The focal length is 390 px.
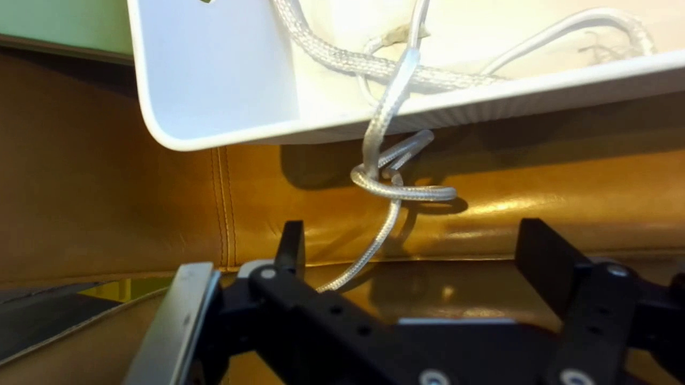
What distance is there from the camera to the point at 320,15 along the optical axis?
33.3 cm

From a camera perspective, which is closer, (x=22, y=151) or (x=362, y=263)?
(x=22, y=151)

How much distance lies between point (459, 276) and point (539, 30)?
18.6 cm

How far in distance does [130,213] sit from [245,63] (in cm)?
12.9

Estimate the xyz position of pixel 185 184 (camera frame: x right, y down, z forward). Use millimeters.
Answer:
(-120, -6, 304)

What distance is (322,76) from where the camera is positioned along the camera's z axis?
33.3cm

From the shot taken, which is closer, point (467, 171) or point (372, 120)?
point (372, 120)

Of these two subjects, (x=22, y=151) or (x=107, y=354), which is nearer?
(x=22, y=151)

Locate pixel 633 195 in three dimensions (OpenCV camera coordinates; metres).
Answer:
(0.193, 0.002, 0.260)

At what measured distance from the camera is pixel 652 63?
12.9 cm

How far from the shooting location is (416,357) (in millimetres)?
75

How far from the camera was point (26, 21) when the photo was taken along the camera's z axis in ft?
0.671

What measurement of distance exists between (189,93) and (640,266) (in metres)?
0.300

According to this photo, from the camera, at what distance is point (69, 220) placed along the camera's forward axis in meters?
0.238

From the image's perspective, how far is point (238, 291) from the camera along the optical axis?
11.4 centimetres

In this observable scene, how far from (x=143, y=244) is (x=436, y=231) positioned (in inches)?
8.45

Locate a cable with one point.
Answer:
(374,139)

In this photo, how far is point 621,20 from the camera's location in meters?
0.256
